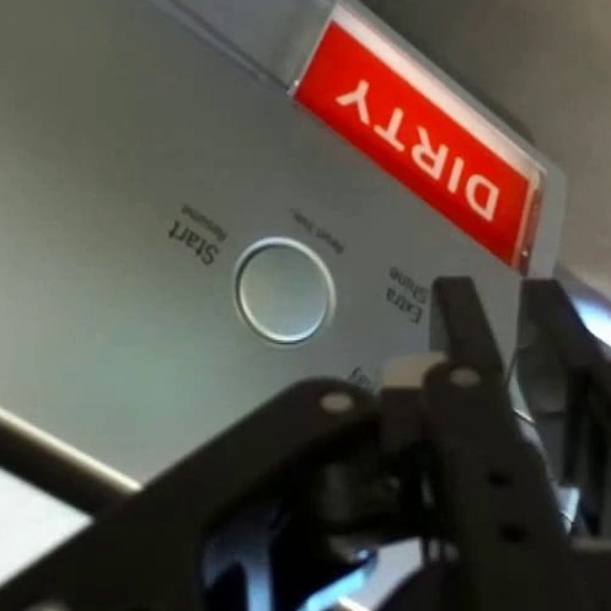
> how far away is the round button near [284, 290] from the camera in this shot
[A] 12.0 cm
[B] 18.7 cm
B
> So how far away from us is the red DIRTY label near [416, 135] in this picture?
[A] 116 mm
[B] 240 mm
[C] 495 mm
B
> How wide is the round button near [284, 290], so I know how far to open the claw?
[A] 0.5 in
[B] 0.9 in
B
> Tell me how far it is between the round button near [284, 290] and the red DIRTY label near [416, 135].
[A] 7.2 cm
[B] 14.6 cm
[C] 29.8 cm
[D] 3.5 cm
A
